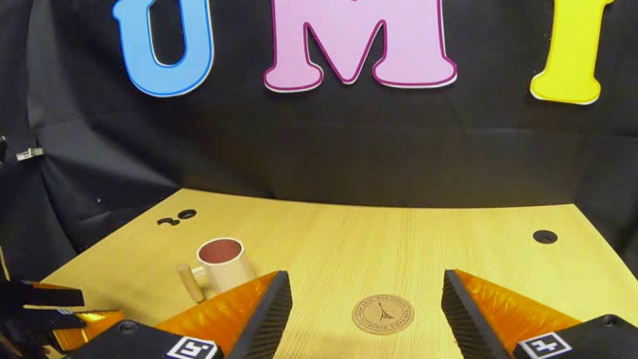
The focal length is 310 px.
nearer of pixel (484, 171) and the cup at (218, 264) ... cup at (218, 264)
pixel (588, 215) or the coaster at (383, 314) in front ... coaster at (383, 314)
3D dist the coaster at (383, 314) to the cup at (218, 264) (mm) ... 251
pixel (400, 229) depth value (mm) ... 613
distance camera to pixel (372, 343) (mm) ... 360
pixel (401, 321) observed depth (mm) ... 390
